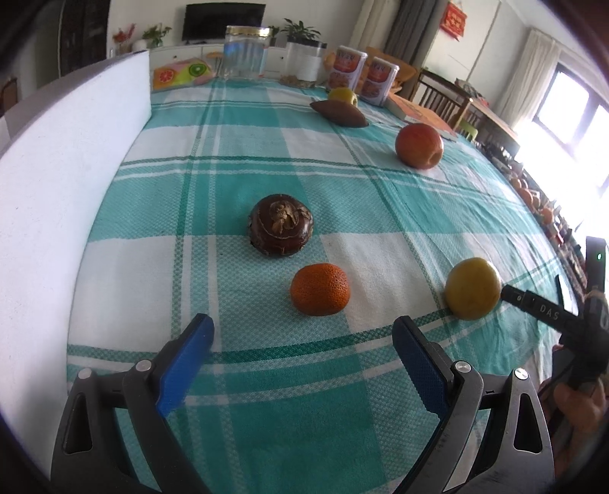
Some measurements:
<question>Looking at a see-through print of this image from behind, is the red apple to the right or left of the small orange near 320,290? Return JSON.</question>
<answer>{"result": "left"}</answer>
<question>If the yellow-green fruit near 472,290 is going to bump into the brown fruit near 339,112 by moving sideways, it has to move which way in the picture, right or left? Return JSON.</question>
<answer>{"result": "left"}</answer>
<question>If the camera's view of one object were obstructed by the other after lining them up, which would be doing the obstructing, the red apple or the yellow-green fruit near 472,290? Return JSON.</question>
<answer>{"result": "the yellow-green fruit"}</answer>
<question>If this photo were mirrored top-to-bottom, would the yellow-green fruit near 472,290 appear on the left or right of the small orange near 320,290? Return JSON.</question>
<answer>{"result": "right"}</answer>
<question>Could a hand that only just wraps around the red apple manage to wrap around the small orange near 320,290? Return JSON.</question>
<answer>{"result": "yes"}</answer>
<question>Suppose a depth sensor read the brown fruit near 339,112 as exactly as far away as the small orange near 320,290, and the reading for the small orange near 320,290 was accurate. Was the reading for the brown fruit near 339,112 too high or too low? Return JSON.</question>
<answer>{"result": "too low"}</answer>
